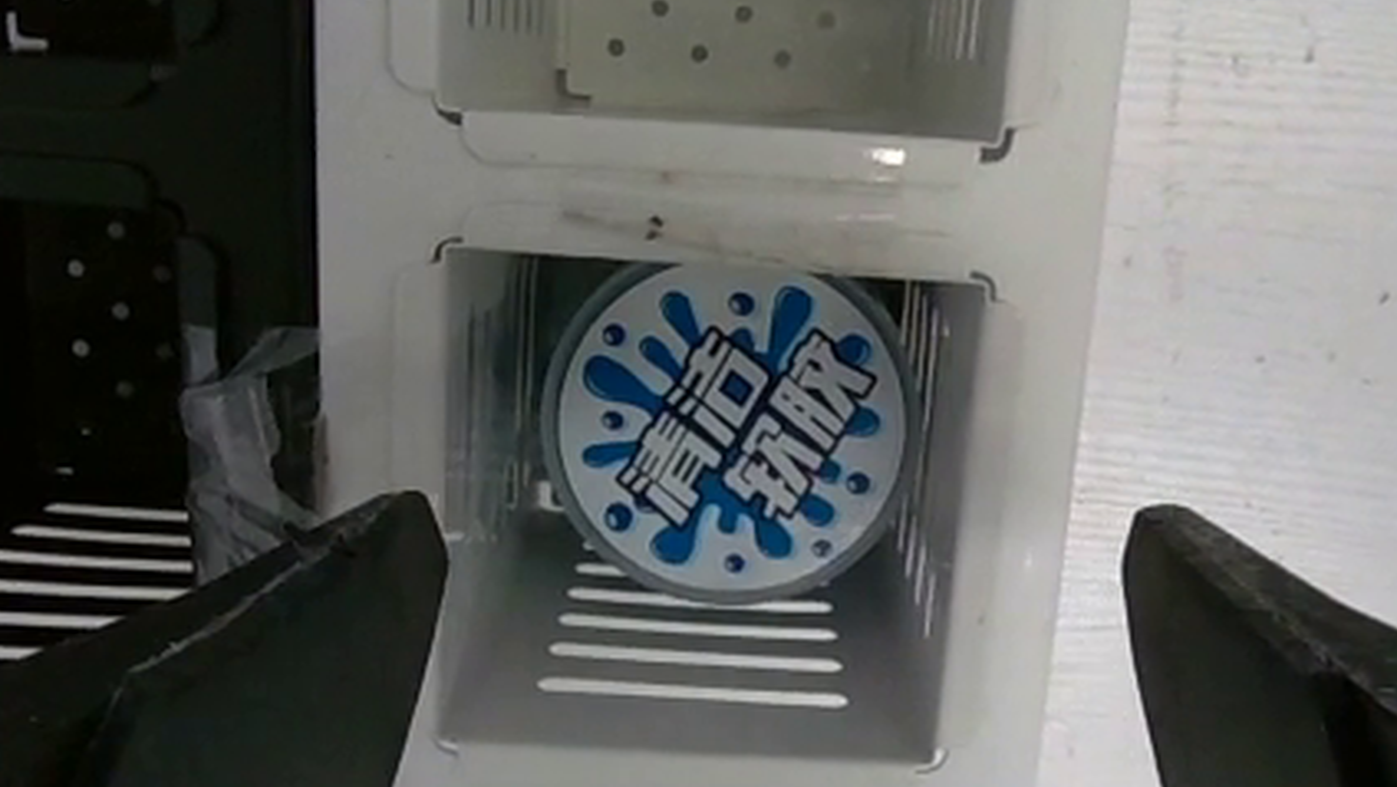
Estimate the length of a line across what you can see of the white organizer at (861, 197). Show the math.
Physical size ≈ 9.0 cm
Endpoints: (433, 174), (1097, 211)
Apparent size = √((1097 − 433)² + (211 − 174)²) = 665 px
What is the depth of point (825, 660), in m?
0.219
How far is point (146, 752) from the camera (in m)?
0.089
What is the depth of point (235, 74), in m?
0.167
